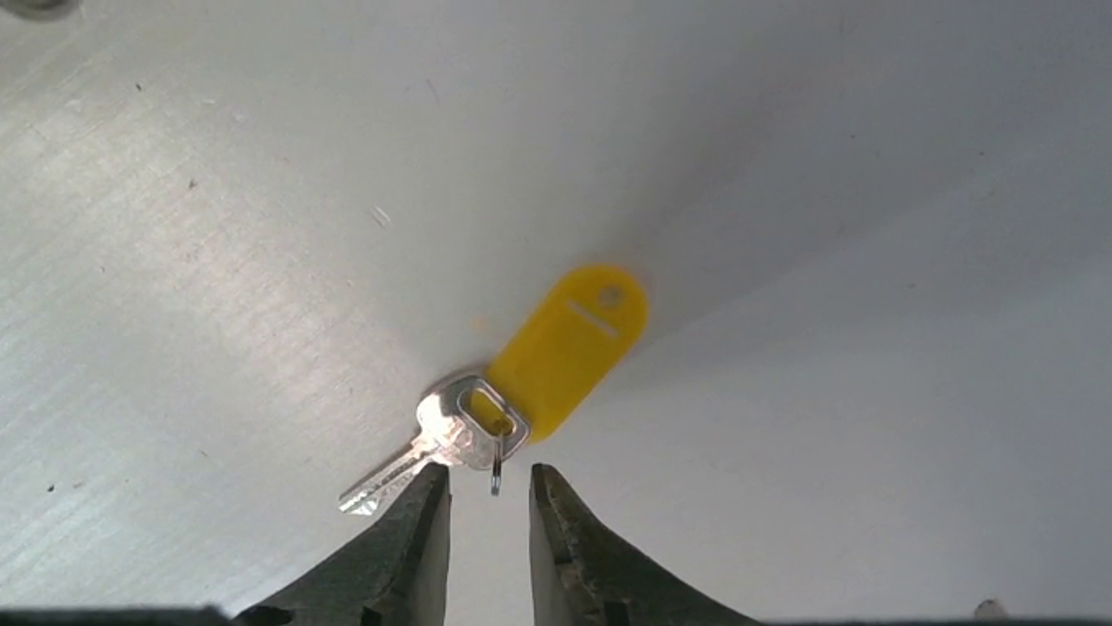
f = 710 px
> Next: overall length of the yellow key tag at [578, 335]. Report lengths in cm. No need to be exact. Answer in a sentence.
End to end, the yellow key tag at [578, 335] spans about 4 cm.
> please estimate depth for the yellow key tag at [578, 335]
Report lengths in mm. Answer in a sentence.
From the lens, the yellow key tag at [578, 335] is about 155 mm away.
